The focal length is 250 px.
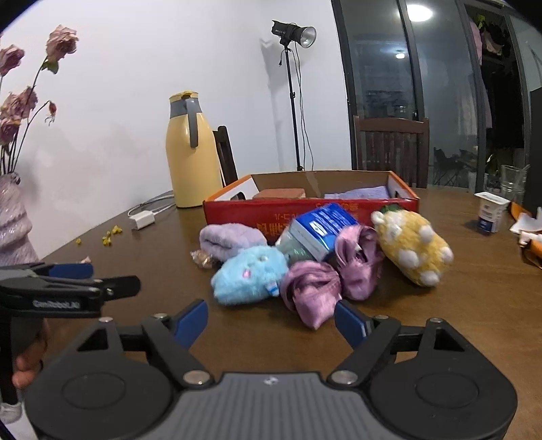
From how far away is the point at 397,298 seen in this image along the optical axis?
0.789 feet

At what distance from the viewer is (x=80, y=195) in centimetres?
58.7

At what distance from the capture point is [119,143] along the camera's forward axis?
0.695 metres

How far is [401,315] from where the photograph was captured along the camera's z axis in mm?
217

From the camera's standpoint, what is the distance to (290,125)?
1.897 meters

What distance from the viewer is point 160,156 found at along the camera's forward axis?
892 mm

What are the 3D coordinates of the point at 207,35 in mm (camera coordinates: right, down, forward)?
(-354, -1140, 977)

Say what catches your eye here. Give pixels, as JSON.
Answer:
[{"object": "brown block", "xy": [279, 193]}, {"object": "folded lilac cloth", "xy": [362, 193]}, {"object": "red cardboard box", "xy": [305, 210]}]

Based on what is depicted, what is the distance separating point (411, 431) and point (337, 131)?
2.064 m

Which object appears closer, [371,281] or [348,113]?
[371,281]

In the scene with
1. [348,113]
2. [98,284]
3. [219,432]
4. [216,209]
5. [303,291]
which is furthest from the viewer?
[348,113]

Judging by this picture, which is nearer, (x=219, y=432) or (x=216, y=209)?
(x=219, y=432)

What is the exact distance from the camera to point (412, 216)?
21.3cm

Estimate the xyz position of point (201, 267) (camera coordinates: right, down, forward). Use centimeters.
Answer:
(-10.0, 3.2, 34.5)

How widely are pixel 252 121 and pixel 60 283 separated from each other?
170.4cm

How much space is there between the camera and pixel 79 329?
234 mm

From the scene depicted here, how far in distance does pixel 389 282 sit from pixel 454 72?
2234 mm

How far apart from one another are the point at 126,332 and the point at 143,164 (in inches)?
35.96
